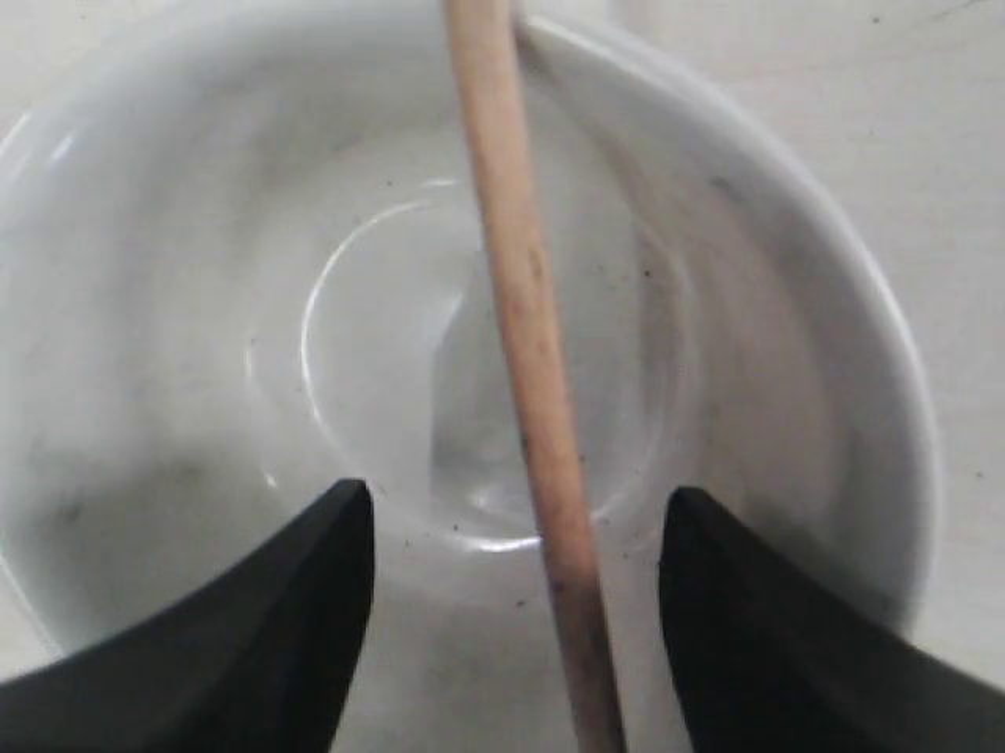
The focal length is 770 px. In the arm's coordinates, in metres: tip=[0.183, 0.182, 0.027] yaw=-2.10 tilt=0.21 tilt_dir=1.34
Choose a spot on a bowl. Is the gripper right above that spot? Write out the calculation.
Bowl: at (159, 314)
Spot straight below the gripper: (536, 471)
Offset right in the image ≈ -0.066 m
Offset up in the image ≈ 0.027 m
Image right, in the arm's axes = (cos(yaw), sin(yaw)) = (cos(-2.10), sin(-2.10)) = (-0.505, -0.863)
Image up, in the arm's axes = (-sin(yaw), cos(yaw)) = (0.863, -0.505)
Move = offset right × image right + offset up × image up = -0.066 × (-0.505, -0.863) + 0.027 × (0.863, -0.505) = (0.057, 0.043) m
Target = tip + move = (0.183, 0.182) + (0.057, 0.043) = (0.240, 0.225) m
Distance to move = √(0.057² + 0.043²) = 0.071 m
Lined up (within 0.02 m)? 0.071 ≥ 0.02, so no
